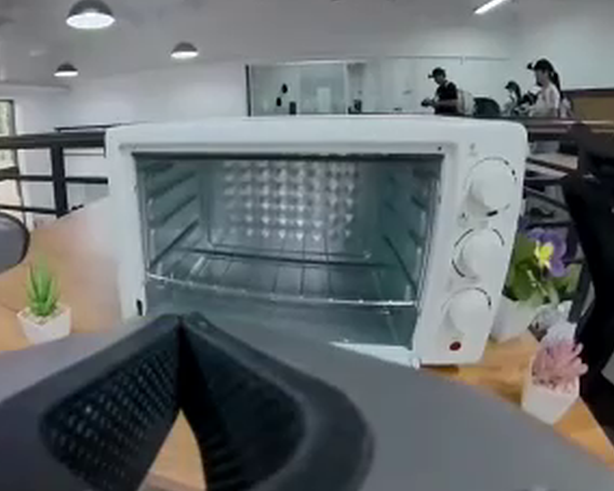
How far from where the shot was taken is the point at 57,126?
510.3cm

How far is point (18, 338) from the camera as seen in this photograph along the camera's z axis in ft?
1.061

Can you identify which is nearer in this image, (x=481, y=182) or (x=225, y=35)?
(x=481, y=182)

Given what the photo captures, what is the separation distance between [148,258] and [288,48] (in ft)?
19.145

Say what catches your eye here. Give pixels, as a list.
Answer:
- wire rack (282, 256)

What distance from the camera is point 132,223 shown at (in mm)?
332

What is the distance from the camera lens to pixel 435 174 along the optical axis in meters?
0.324

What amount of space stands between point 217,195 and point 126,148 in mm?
273

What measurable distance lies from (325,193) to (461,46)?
634.0cm

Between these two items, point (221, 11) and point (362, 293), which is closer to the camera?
point (362, 293)

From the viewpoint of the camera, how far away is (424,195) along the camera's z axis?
0.356 metres

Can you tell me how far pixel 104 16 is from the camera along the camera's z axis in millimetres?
2231

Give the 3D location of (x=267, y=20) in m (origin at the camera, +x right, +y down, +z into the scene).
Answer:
(-0.450, -3.813, 4.832)

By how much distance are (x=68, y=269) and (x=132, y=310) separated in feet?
0.833

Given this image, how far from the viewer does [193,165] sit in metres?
0.494

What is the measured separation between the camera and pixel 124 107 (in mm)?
5218

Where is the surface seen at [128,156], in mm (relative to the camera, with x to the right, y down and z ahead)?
(-183, -89, 299)

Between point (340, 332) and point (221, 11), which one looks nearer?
point (340, 332)
